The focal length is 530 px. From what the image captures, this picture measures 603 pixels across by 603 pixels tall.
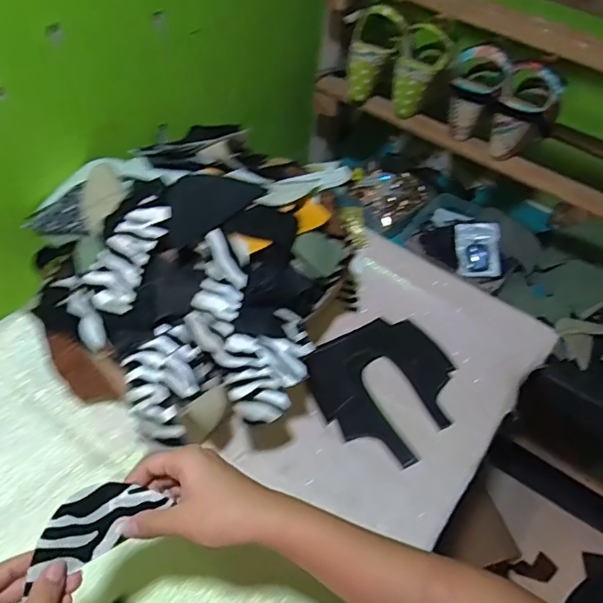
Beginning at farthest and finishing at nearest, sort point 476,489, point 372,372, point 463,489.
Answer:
point 476,489
point 372,372
point 463,489

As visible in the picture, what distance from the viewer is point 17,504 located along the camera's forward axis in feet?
1.878

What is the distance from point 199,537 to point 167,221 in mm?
313

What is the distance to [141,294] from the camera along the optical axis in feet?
1.768

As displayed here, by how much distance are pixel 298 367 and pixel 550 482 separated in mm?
1019

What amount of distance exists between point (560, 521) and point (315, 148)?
3.617ft

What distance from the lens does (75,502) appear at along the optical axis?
0.382m

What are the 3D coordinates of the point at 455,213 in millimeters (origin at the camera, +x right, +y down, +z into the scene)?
(297, -169, 1021)

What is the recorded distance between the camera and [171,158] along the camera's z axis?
640 millimetres

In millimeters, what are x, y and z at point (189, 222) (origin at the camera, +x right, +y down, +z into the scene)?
(-117, -83, 554)

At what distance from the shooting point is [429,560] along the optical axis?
373 mm

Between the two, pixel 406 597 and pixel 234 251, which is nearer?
pixel 406 597

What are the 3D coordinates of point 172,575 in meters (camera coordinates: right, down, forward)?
(-0.132, 0.282, 0.544)

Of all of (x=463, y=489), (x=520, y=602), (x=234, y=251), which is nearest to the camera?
(x=520, y=602)

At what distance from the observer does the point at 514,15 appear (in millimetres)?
701

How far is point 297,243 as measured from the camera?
0.588m

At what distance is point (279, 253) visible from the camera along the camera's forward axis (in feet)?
1.838

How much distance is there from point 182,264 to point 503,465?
3.778ft

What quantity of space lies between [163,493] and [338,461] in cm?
26.1

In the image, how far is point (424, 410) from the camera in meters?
0.679

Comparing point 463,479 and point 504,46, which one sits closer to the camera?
point 463,479

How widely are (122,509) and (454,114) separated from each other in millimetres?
719
